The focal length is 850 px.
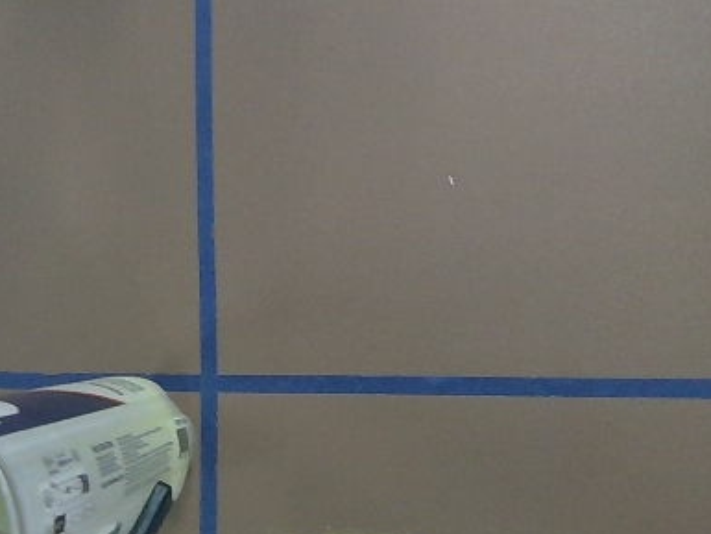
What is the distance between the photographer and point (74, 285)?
0.49m

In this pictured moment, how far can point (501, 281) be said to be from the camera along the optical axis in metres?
0.47

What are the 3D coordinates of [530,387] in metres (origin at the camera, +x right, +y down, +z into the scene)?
(0.092, 0.064, 0.458)

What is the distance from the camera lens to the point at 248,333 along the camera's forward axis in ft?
1.57

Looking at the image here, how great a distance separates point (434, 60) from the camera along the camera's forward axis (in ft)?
1.57

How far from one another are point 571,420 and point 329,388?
0.13 meters

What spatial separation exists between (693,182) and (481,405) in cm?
16.0

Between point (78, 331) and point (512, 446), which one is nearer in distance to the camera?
point (512, 446)

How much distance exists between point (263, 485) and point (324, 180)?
0.17 metres

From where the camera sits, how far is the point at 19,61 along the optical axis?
510 mm

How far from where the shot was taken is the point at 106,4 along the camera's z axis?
19.92 inches

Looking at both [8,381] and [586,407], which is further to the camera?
[8,381]

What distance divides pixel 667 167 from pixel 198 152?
256mm

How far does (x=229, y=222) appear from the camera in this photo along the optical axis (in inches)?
19.09

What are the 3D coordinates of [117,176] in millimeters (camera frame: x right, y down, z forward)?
(-141, -54, 496)

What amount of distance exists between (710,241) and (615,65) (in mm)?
105

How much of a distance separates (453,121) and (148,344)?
21.4cm

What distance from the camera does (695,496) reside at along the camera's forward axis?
444 mm

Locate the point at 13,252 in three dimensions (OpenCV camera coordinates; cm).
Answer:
(-20.6, -0.9, 49.9)

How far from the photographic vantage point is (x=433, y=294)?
0.47 meters
